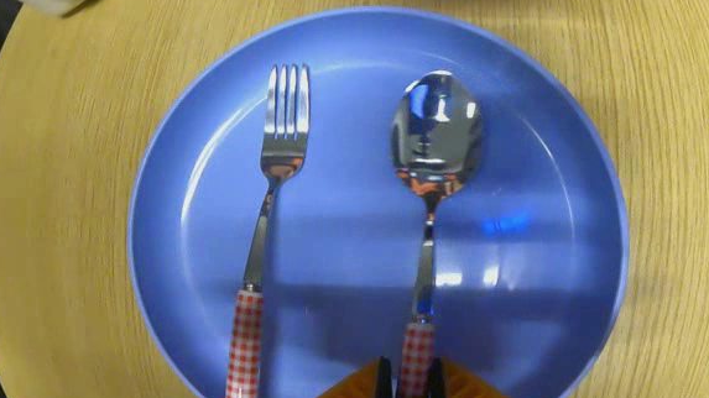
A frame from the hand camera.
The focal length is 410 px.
In terms of depth, which comes first from the camera: the point at (593, 200) or the point at (206, 168)?
Answer:
the point at (593, 200)
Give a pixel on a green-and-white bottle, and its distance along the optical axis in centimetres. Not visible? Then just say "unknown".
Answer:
unknown
What's the 3D distance the wooden table at (699, 114) to the point at (673, 371)? Not visible? Then just say "unknown".
Answer:
14.1 centimeters
